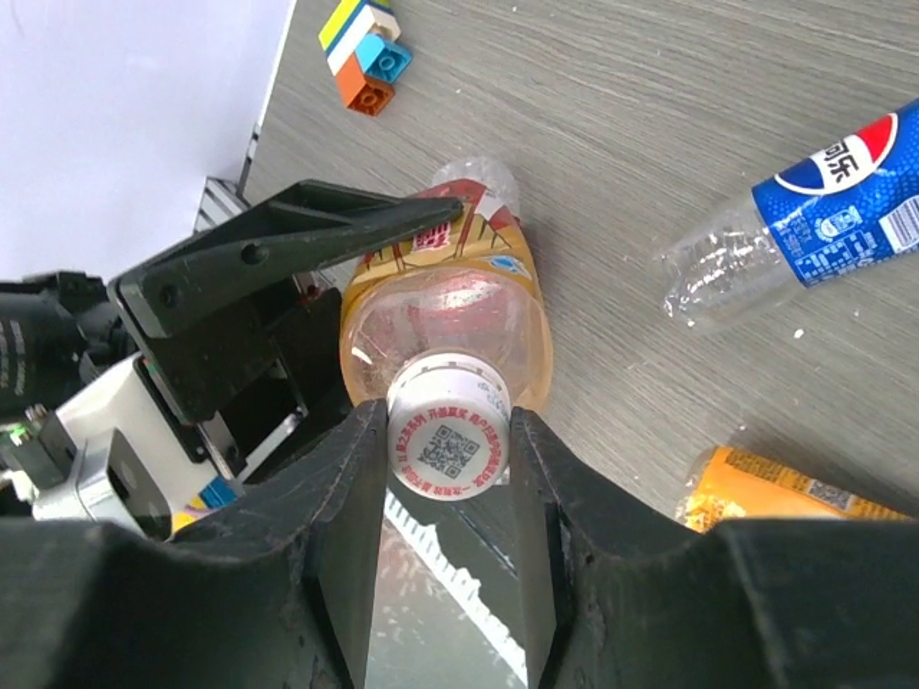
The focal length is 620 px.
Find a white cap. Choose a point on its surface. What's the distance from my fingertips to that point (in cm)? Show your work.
Where the fingertips would meet: at (447, 416), depth ≈ 14.9 cm
White cap: at (450, 402), depth ≈ 13.7 cm
Forward = object depth − fingertip depth = 13.7 − 14.9 = -1.2 cm
Right of the fingertips ≈ 0.1 cm
Down from the fingertips ≈ -0.5 cm
Distance = √(forward² + right² + down²) = √((-1.2)² + 0.1² + (-0.5)²) = 1.3 cm
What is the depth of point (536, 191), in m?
0.451
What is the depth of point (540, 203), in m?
0.449
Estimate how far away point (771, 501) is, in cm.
30.0
